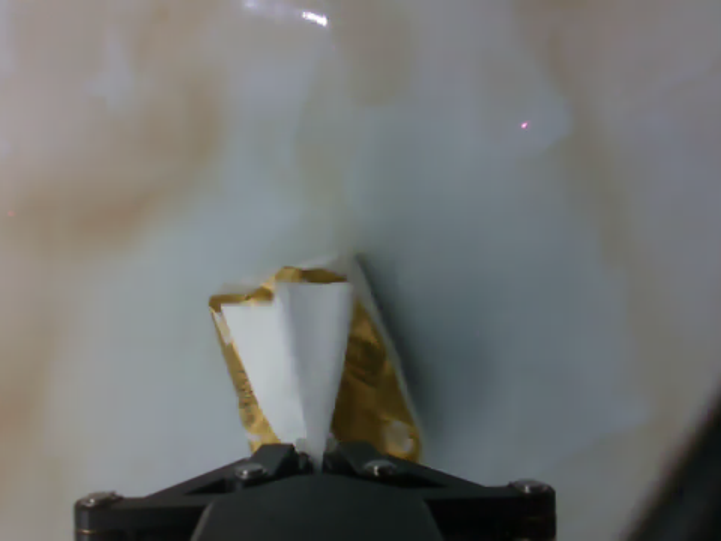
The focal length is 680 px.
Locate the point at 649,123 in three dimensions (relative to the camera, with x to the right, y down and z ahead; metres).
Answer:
(0.173, -0.088, 0.416)

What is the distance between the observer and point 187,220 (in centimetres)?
40.3

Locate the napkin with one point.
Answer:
(299, 368)

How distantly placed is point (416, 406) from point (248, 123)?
199 millimetres

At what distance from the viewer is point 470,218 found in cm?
41.3

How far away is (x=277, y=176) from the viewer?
1.328 ft

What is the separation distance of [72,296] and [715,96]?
40.3 cm

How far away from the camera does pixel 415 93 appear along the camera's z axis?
1.334 ft

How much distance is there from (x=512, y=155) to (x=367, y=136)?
8.8 cm

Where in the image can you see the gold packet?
(371,382)

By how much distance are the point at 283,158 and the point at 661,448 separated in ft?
0.955

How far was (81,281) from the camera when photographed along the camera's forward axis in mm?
401

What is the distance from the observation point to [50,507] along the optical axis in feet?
1.337

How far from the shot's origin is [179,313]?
40.6 centimetres

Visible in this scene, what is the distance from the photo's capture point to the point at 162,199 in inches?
15.80

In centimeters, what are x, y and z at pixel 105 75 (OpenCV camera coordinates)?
(-15.1, -11.5, 39.5)
